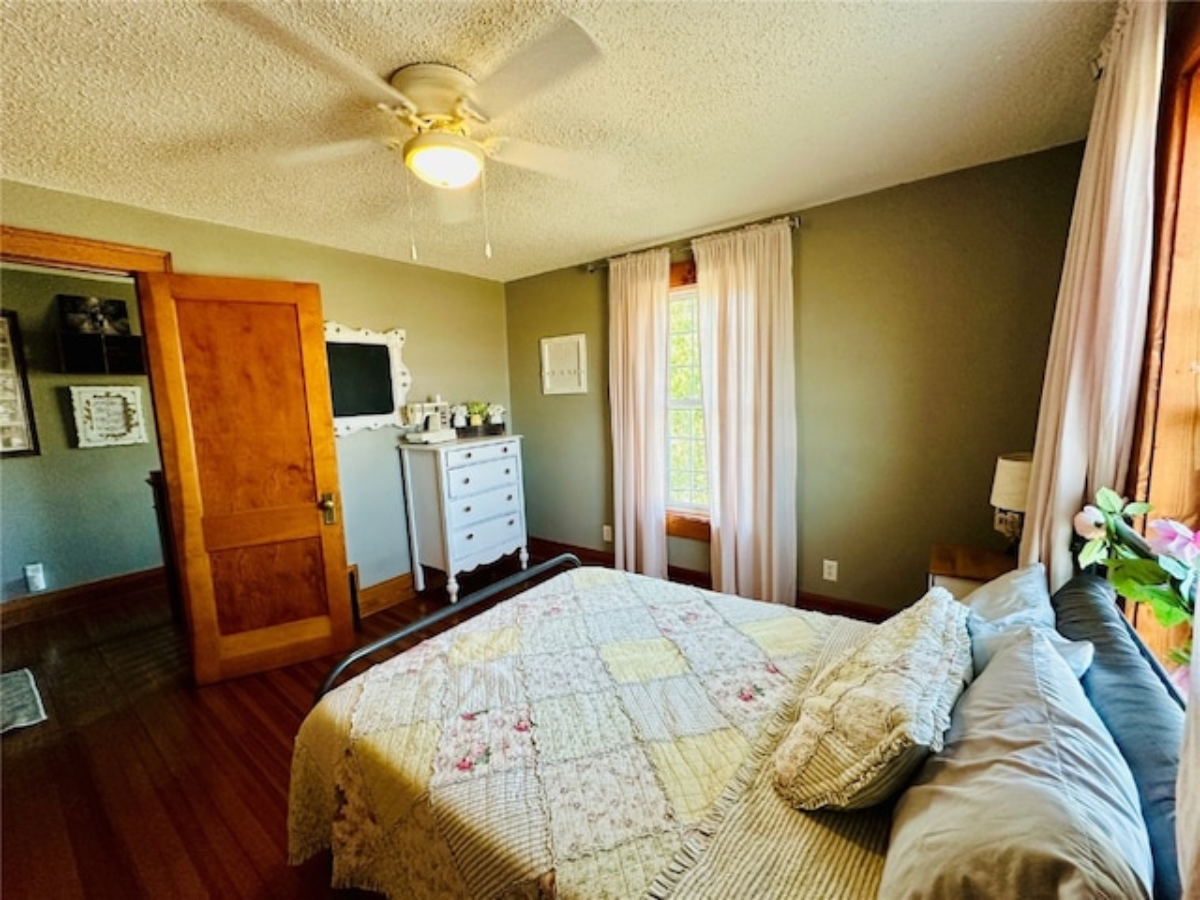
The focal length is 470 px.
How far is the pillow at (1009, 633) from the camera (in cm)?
107.2
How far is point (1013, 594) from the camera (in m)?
1.311
